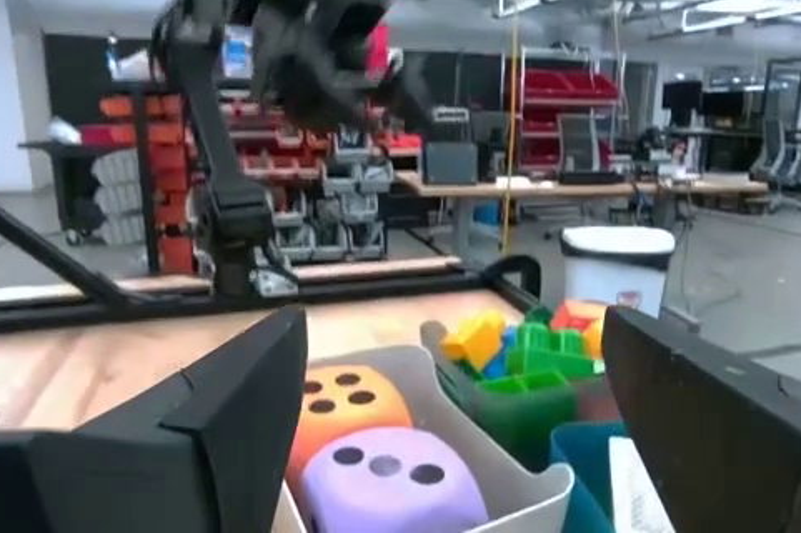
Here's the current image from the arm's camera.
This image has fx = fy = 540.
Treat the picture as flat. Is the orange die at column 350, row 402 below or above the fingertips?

below

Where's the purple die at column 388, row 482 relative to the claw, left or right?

left

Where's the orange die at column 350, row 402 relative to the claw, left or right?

left

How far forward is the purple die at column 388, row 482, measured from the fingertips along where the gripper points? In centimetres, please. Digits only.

10.8

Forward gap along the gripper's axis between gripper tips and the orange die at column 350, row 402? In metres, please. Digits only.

0.186

